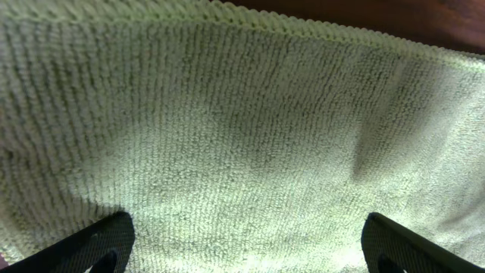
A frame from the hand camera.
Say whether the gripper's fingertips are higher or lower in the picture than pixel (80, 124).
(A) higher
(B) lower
B
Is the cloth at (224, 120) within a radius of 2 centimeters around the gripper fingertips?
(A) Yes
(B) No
B
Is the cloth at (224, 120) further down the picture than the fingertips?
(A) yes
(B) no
B
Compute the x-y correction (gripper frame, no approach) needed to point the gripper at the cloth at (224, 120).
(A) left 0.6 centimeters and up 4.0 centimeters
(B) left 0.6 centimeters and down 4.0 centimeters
A
